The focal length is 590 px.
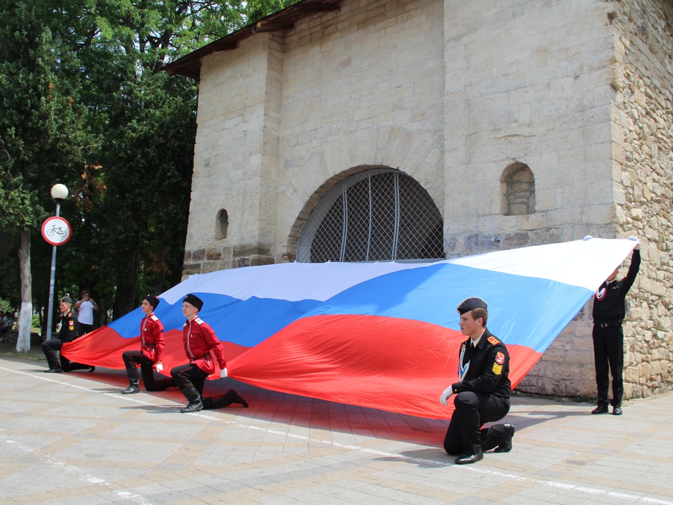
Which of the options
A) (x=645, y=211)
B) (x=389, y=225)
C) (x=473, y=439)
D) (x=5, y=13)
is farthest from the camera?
(x=5, y=13)

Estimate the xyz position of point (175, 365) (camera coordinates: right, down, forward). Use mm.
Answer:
(-2174, 1527, 8015)

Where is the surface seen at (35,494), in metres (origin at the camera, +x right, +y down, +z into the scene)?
(-1.73, 1.38, 3.40)

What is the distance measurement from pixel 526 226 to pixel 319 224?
4.77m

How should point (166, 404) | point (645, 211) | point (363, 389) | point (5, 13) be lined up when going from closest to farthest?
point (363, 389)
point (166, 404)
point (645, 211)
point (5, 13)

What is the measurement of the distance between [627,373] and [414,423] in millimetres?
3214

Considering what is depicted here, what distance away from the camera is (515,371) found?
4.93m

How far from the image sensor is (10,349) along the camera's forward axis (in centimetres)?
1853

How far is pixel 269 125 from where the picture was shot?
12.3m

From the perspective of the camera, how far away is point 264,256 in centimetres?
1191

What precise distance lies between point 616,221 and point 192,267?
8.84 metres

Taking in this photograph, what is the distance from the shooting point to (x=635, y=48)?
843 cm

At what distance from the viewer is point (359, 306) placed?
6.55 meters

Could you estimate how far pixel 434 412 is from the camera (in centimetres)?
479

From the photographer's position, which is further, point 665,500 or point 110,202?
point 110,202

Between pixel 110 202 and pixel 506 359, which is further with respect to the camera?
pixel 110 202

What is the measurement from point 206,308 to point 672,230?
723 centimetres

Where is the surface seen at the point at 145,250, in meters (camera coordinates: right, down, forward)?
(-5.30, -0.05, 16.51)

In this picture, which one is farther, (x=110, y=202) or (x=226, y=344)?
(x=110, y=202)

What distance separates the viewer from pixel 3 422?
18.0ft

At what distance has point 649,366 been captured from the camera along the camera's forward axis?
803cm

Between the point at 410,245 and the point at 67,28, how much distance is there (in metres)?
13.1

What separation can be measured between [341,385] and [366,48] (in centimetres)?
764
